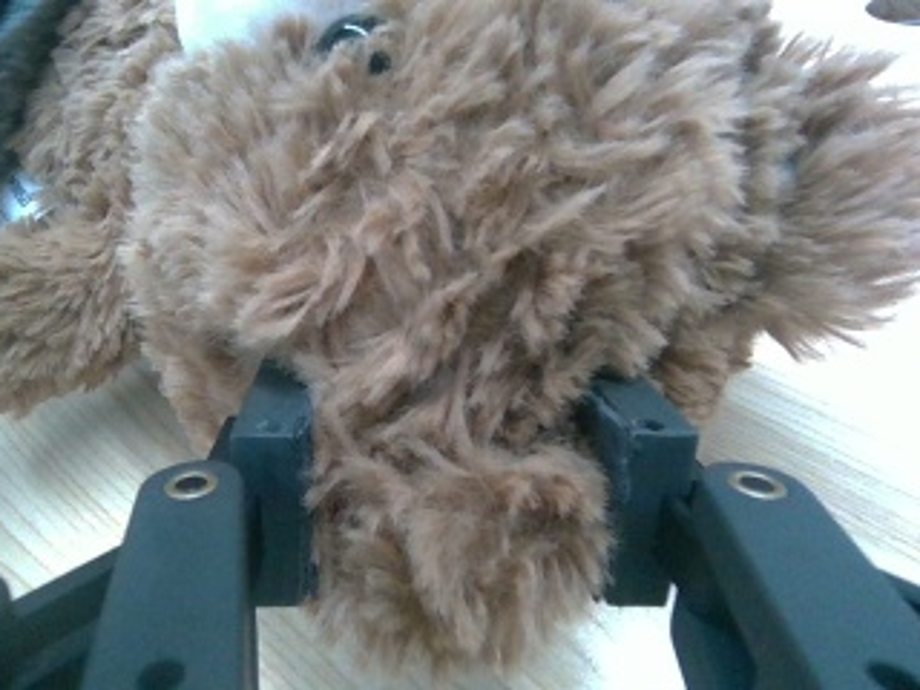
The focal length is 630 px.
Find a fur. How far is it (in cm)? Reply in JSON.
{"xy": [622, 185], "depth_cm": 7.7}
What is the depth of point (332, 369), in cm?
8.2
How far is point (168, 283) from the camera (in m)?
0.09
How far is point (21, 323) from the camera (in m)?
0.14
